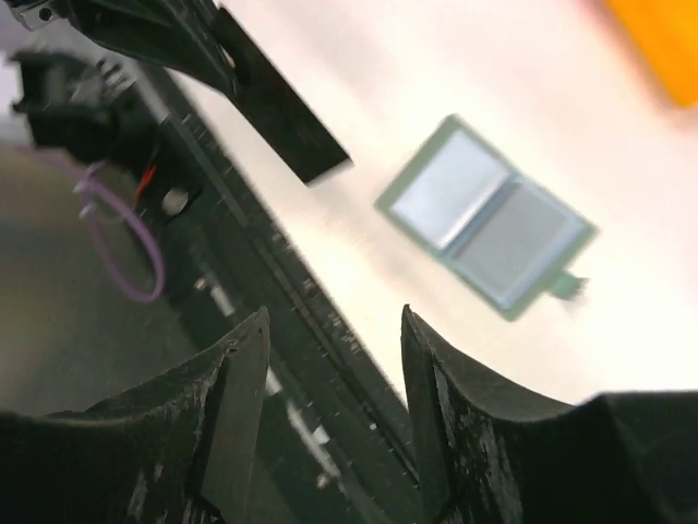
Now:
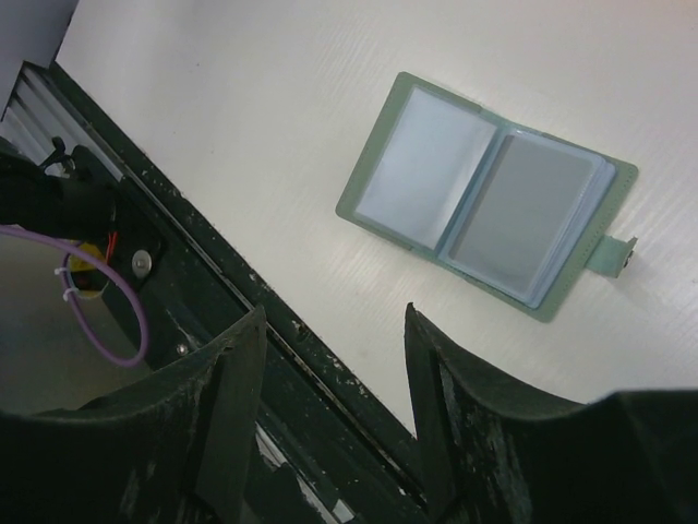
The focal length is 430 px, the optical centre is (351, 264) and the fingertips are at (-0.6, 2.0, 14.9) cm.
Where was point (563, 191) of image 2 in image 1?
[544, 233]
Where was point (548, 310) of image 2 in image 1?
[514, 313]
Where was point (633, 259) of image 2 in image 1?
[579, 290]
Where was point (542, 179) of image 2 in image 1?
[532, 221]
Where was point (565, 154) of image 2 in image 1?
[551, 207]
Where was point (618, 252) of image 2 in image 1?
[571, 284]
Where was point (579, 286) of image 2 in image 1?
[539, 301]
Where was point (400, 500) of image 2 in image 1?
[369, 433]
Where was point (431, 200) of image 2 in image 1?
[449, 214]
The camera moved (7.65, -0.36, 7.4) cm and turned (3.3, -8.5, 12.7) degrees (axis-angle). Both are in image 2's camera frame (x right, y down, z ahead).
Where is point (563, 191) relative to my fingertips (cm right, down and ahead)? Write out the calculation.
In image 1: (544, 233)
Lens distortion: small
Without the rotation = (544, 233) rotated by (-3.3, 8.5, -12.7) degrees = (615, 204)
Disparity in x = 615 − 563 = 52 px
Pixels from centre = 615 − 351 = 264 px
Depth = (focal length × move right − pixels from centre × move ahead) ÷ disparity = (430 × 7.65 − 264 × 7.4) ÷ 52 = (3289.5 − 1953.6) ÷ 52 = 1335.9 ÷ 52 = 25.7 cm
Right of the camera = (x − centre x) × depth ÷ focal length = (563 − 351) × 25.7 ÷ 430 = 12.7 cm
Down from the camera = (y − centre y) × depth ÷ focal length = (191 − 264) × 25.7 ÷ 430 = -4.4 cm
From the fingertips = (right, down, depth) − fingertips = (12.7, -4.4, 25.7) − (-0.6, 2.0, 14.9) = (13.3, -6.4, 10.8) cm
Is that point where the fingertips would close? no
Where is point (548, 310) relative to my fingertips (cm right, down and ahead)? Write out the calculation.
In image 1: (514, 313)
Lens distortion: small
Without the rotation = (514, 313) rotated by (-3.3, 8.5, -12.7) degrees = (603, 295)
Disparity in x = 603 − 548 = 55 px
Pixels from centre = 603 − 351 = 252 px
Depth = (focal length × move right − pixels from centre × move ahead) ÷ disparity = (430 × 7.65 − 252 × 7.4) ÷ 55 = (3289.5 − 1864.8) ÷ 55 = 1424.7 ÷ 55 = 25.9 cm
Right of the camera = (x − centre x) × depth ÷ focal length = (548 − 351) × 25.9 ÷ 430 = 11.9 cm
Down from the camera = (y − centre y) × depth ÷ focal length = (310 − 264) × 25.9 ÷ 430 = 2.8 cm
From the fingertips = (right, down, depth) − fingertips = (11.9, 2.8, 25.9) − (-0.6, 2.0, 14.9) = (12.5, 0.8, 11.0) cm
Is that point where the fingertips would close? no
